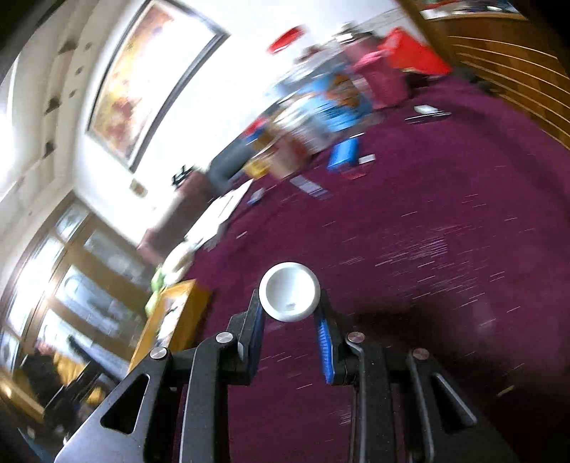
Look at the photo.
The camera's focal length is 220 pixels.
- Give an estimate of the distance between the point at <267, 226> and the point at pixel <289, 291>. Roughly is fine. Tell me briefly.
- My estimate is 28 cm.
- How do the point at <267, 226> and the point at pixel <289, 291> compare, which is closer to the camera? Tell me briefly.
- The closer one is the point at pixel <289, 291>.
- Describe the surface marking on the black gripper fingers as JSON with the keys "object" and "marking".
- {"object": "black gripper fingers", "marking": "small round screw heads or dots"}
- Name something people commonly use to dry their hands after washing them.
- A towel.
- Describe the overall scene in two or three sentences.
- A tilted indoor view shows a long surface with a dark purple covering and a cluster of blurry, colourful items towards its far end. Two black gripper fingers reach in from the bottom, with a round white object at their tips. A framed picture hangs on the pale wall behind, and there are bright window panes at the left.
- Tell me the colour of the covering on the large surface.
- It is dark purple.
